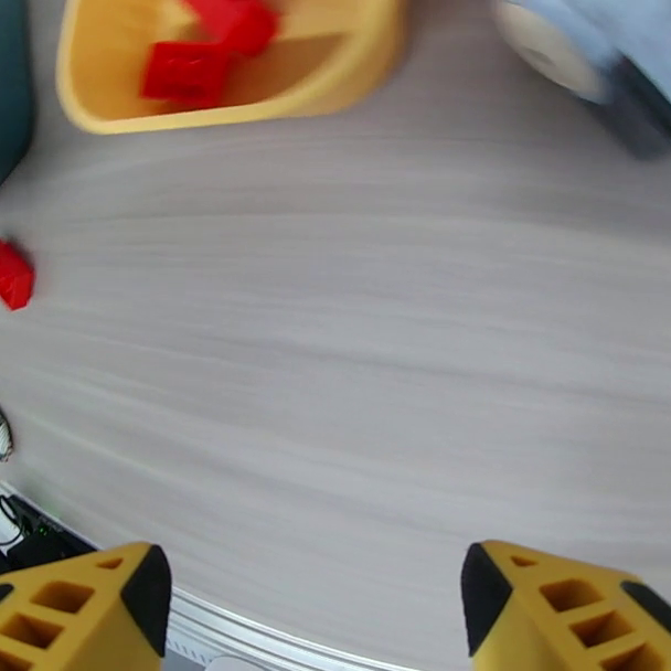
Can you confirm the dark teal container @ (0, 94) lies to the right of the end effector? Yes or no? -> no
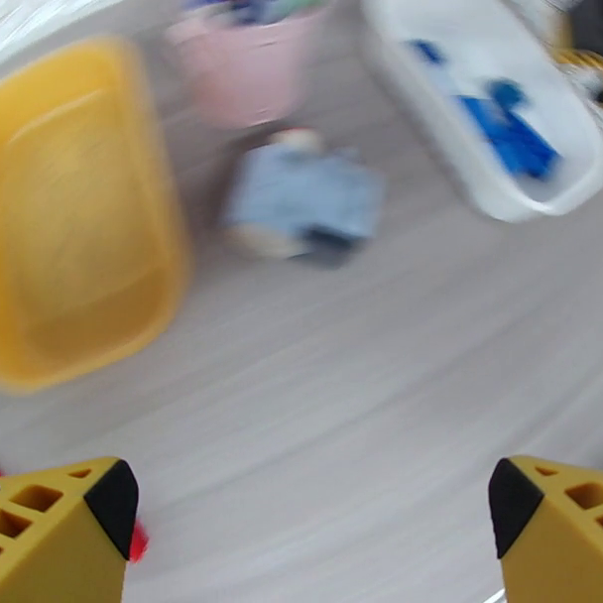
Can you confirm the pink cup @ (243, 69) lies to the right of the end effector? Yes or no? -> no
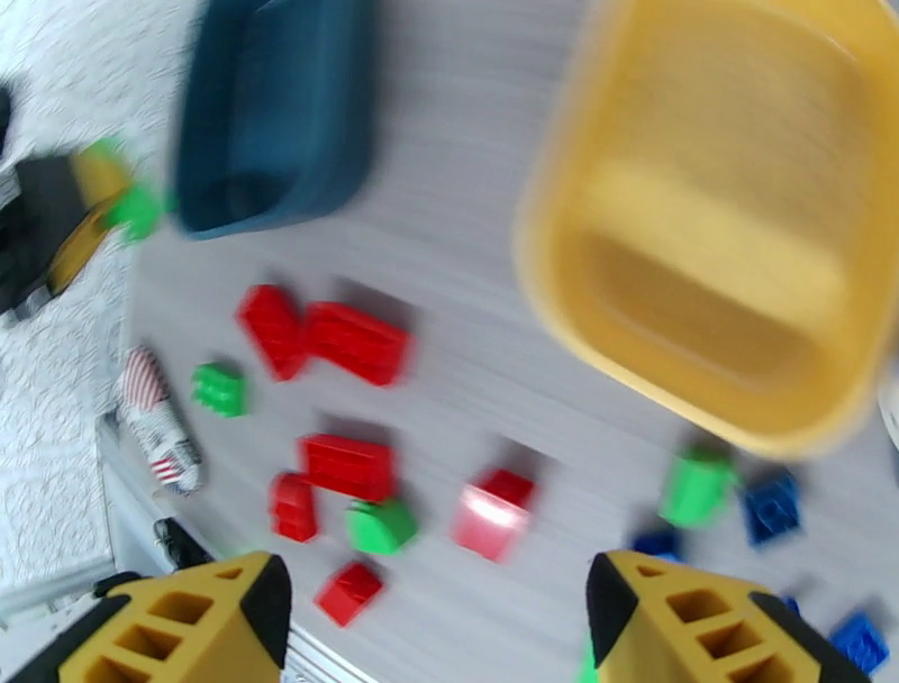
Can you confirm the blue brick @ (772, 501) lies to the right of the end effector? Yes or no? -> yes
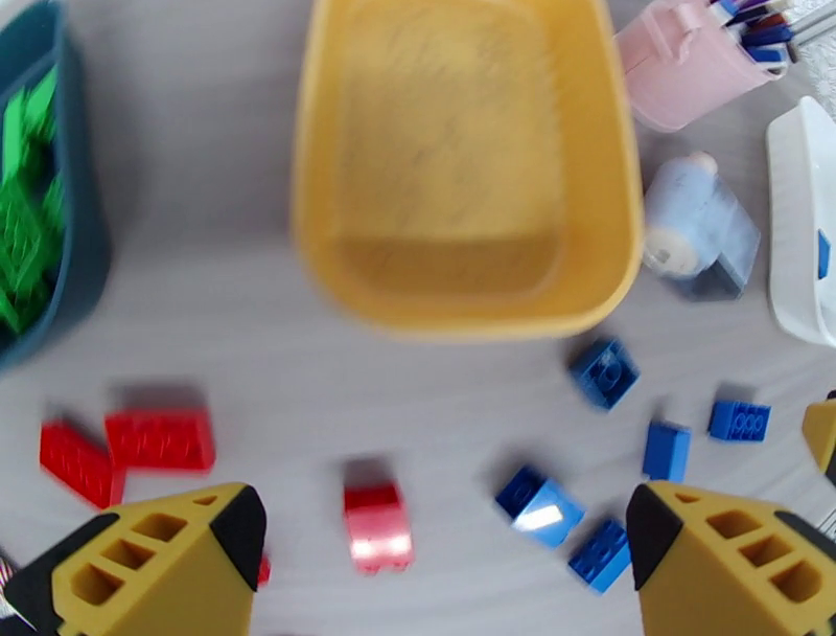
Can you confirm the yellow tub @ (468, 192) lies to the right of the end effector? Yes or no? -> yes
